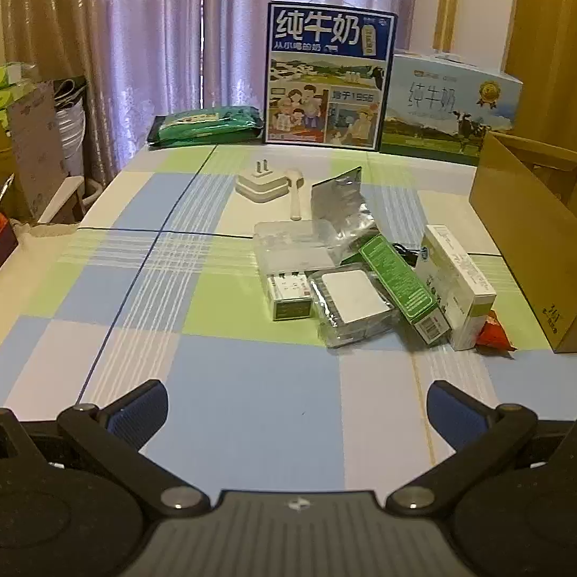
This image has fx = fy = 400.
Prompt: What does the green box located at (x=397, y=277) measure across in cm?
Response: 3.2

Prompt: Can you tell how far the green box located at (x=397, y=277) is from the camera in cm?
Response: 36.8

